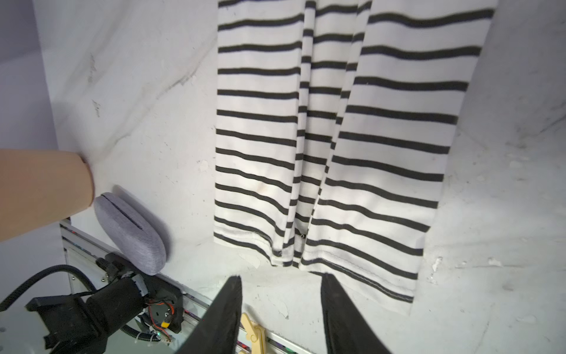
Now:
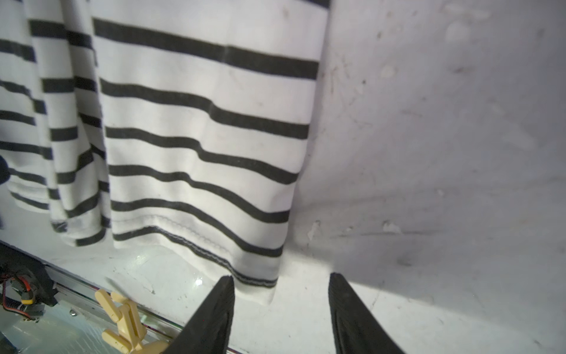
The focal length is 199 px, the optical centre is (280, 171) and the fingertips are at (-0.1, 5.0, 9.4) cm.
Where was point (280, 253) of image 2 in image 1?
[417, 277]
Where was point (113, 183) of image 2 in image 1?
[312, 229]
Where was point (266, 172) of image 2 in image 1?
[411, 225]
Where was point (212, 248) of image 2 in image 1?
[365, 273]
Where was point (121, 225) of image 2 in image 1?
[310, 254]
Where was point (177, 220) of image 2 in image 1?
[337, 255]
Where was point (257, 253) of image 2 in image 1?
[403, 276]
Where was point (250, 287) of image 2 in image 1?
[397, 301]
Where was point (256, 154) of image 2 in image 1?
[405, 215]
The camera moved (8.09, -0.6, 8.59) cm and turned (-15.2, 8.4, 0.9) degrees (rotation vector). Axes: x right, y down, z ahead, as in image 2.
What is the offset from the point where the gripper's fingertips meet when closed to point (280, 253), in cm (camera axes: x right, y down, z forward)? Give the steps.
Same point in image 1: (417, 277)
Lens distortion: small
Corrected for the turn = (417, 277) rotated by (15.2, -8.4, -0.9) degrees = (369, 209)
Shift in x = 369 - 280 = 89 px
Pixels from centre = 369 - 280 = 89 px
Depth = (focal length · move right - pixels from centre · move ahead) / shift = (199 · 8.09 - 89 · 8.59) / 89 = (1609.91 - 764.51) / 89 = 845.4 / 89 = 9.5 cm
Right of the camera ≈ 0.0 cm
Down from the camera ≈ 3.6 cm
From the fingertips = (right, down, depth) - fingertips = (0.0, 3.6, 9.5) - (-0.1, 5.0, 9.4) = (0.1, -1.4, 0.1) cm
Between the fingers? maybe
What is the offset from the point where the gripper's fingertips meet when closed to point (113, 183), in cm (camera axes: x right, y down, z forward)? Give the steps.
Same point in image 1: (312, 229)
Lens distortion: small
Corrected for the turn = (312, 229) rotated by (15.2, -8.4, -0.9) degrees = (282, 174)
Shift in x = 282 - 113 = 169 px
Pixels from centre = 282 - 280 = 2 px
Depth = (focal length · move right - pixels from centre · move ahead) / shift = (199 · 8.09 - 2 · 8.59) / 169 = (1609.91 - 17.18) / 169 = 1592.73 / 169 = 9.4 cm
Right of the camera = (x - centre x) · depth / focal length = (113 - 280) · 9.4 / 199 = -7.9 cm
Down from the camera = (y - centre y) · depth / focal length = (183 - 171) · 9.4 / 199 = 0.6 cm
From the fingertips = (right, down, depth) - fingertips = (-7.9, 0.6, 9.4) - (-0.1, 5.0, 9.4) = (-7.8, -4.4, 0.0) cm
Between the fingers? no
